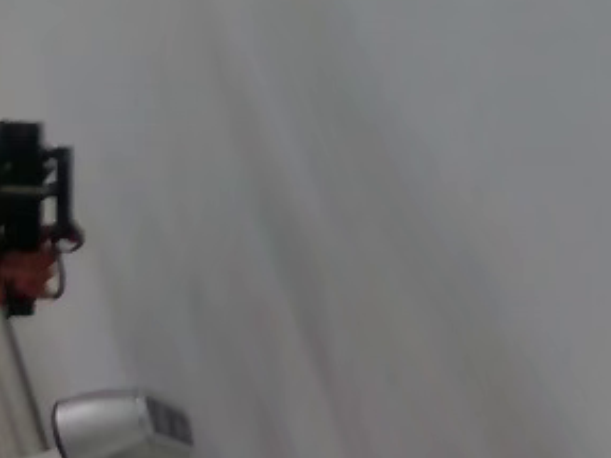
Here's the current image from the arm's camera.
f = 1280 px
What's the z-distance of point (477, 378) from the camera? Depth: 41.6 in.
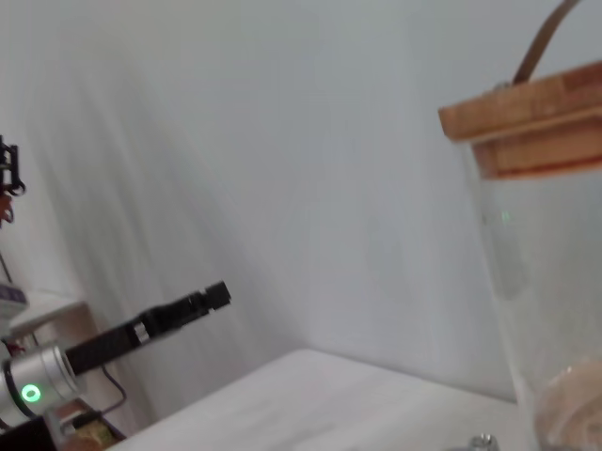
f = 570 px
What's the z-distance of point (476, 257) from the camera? Depth: 23.8 in.
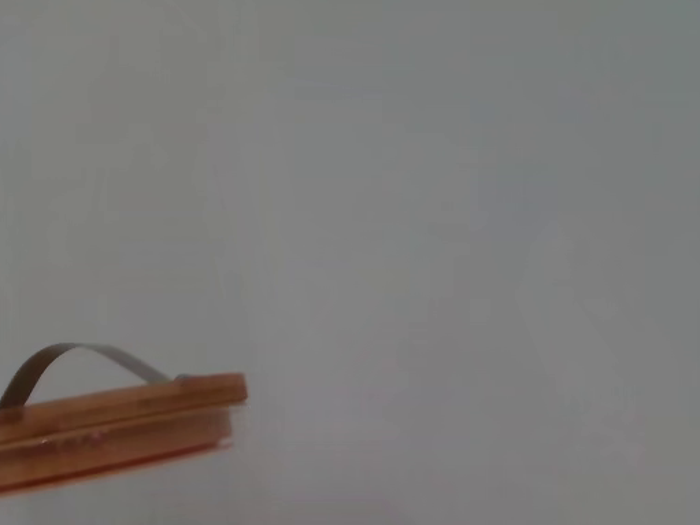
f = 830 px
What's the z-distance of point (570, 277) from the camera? Depth: 18.0 in.
